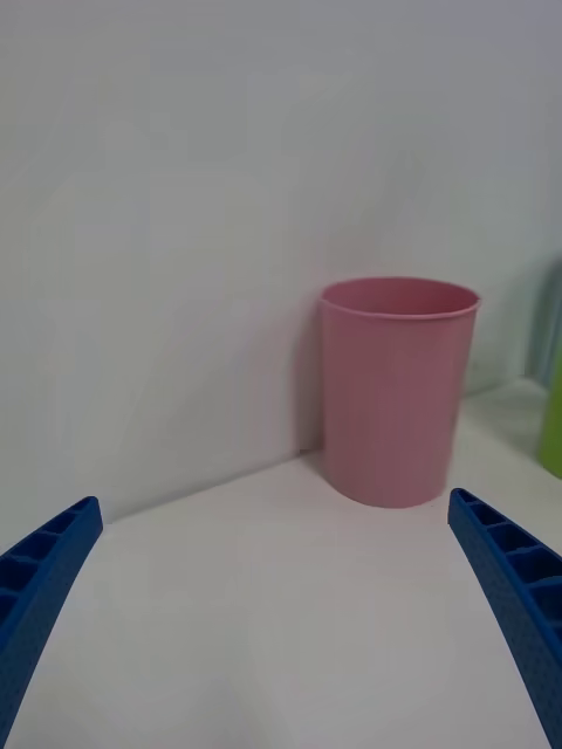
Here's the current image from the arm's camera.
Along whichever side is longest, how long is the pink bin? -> Roughly 26.7 cm.
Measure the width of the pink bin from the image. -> Roughly 14.5 cm.
